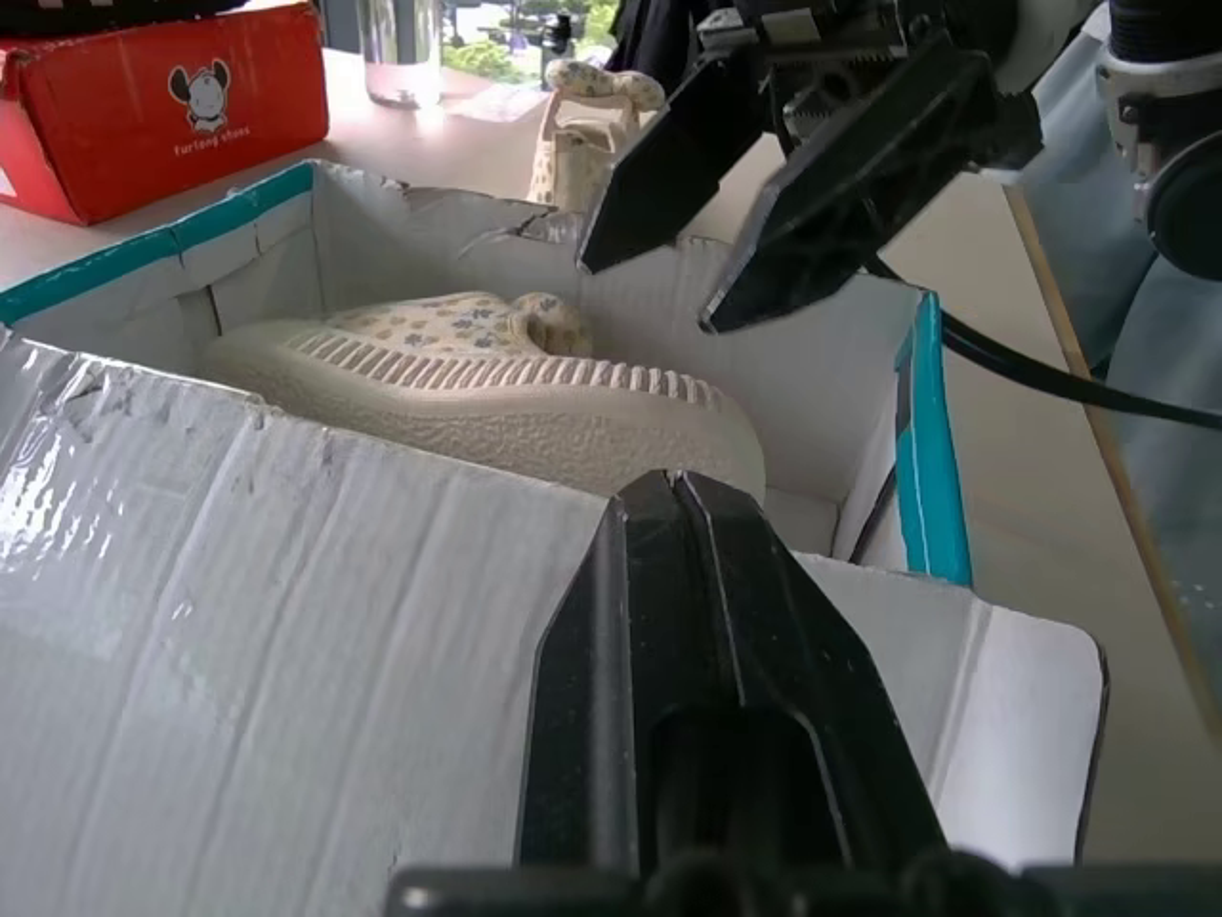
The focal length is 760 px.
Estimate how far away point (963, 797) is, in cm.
10.9
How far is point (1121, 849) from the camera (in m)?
0.19
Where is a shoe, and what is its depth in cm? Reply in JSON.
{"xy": [472, 377], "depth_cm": 19.5}
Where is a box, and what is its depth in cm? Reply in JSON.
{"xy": [125, 119], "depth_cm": 39.3}
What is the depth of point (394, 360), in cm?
20.6
